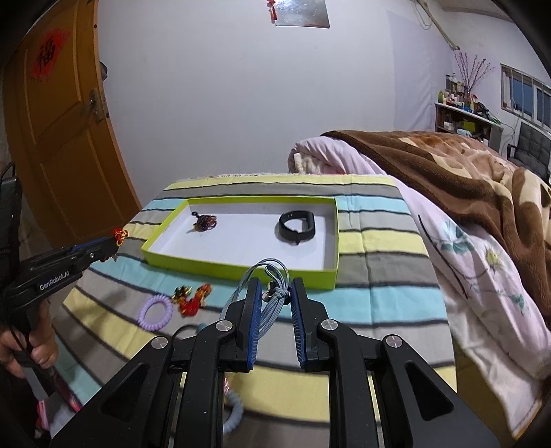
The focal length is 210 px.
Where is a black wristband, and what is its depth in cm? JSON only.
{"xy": [288, 234], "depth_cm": 29.7}
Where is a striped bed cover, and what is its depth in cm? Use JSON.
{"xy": [387, 291], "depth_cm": 21.2}
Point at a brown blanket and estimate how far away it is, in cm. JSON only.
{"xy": [431, 159], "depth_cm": 53.3}
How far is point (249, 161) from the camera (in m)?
1.38
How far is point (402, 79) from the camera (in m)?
1.22
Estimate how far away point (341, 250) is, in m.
0.28
